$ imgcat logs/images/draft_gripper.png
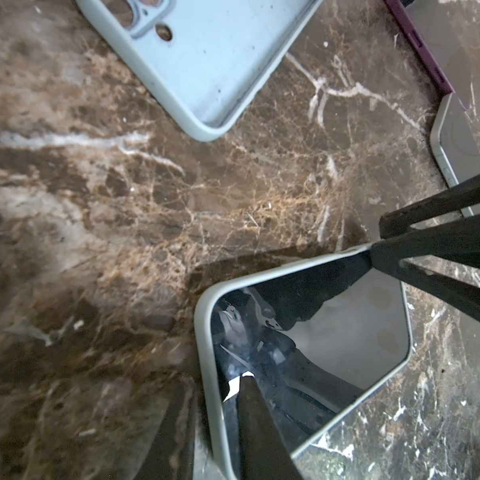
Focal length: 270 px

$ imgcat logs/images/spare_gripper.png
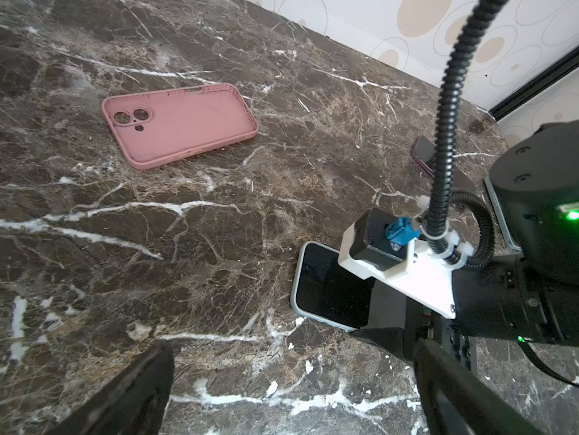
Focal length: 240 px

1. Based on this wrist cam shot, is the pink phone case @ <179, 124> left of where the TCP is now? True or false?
true
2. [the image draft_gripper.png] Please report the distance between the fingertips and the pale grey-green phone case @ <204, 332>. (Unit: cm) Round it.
2 centimetres
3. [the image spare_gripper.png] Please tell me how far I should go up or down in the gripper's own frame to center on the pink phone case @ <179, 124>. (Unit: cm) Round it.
up: 5 centimetres
